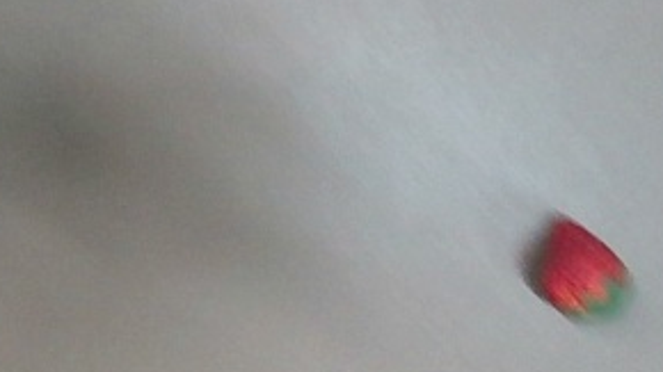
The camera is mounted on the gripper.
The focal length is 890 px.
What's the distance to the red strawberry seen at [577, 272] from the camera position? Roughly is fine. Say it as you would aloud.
thirty-three centimetres

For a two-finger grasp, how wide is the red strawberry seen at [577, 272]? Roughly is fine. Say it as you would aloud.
four centimetres

